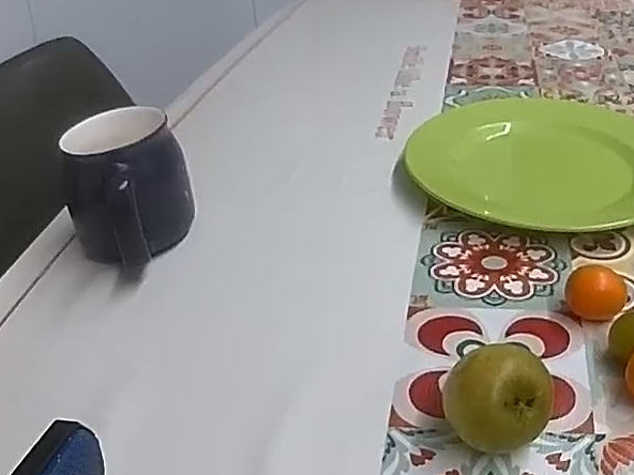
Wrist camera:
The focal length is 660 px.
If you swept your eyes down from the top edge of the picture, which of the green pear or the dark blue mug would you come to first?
The dark blue mug
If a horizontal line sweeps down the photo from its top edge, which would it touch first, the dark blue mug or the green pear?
The dark blue mug
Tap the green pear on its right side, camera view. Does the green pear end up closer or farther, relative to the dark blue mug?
Closer
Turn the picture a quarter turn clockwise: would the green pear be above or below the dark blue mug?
Below
